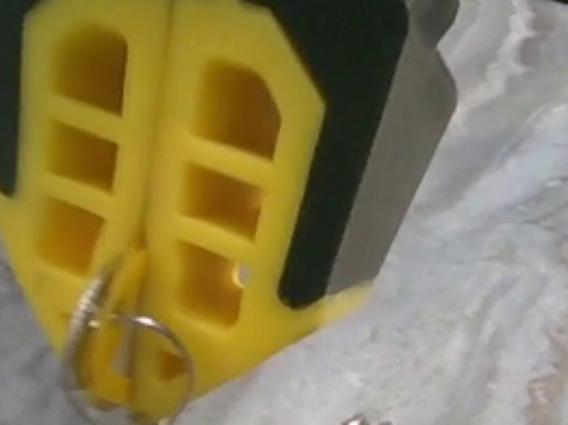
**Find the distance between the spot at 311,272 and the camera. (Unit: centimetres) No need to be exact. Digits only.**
10

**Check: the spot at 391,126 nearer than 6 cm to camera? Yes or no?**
no

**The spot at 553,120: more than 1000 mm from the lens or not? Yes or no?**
no

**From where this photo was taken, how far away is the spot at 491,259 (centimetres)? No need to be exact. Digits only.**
37

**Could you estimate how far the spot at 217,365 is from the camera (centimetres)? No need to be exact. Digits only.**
11

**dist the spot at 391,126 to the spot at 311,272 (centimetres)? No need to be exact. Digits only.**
2

